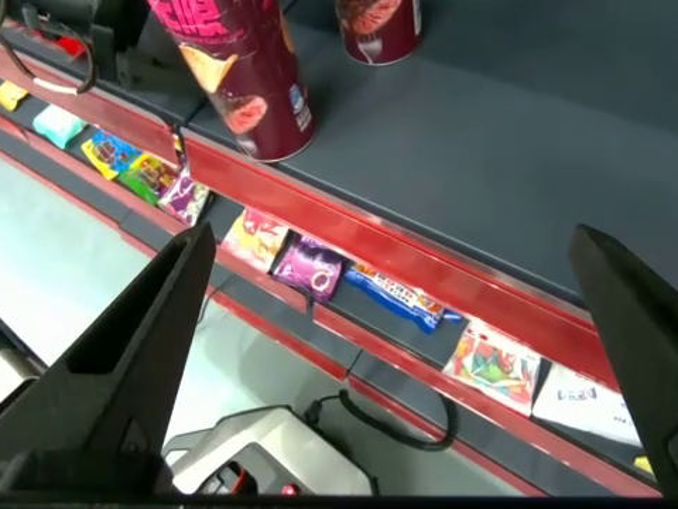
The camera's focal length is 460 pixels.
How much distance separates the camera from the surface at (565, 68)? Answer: About 33.4 centimetres.
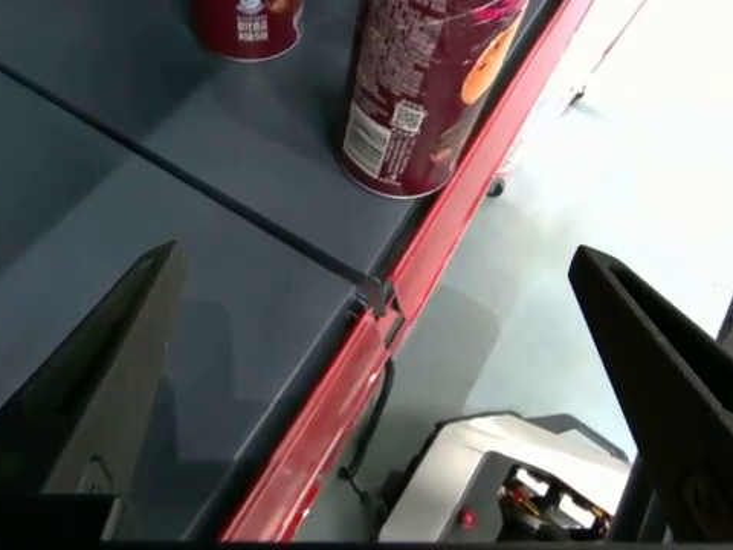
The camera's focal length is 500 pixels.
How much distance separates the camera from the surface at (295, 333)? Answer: About 22.3 centimetres.
